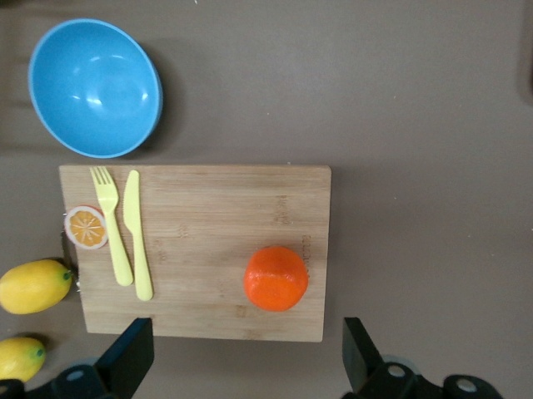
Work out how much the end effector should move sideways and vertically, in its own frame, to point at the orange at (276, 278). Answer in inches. right 0.7, then down 1.4
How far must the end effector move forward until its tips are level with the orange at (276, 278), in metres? 0.179
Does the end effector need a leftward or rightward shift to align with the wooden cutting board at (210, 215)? left
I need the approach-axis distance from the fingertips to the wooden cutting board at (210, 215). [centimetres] 23.6
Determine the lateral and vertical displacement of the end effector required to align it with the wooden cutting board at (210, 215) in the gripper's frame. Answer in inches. left 2.5, then up 1.0
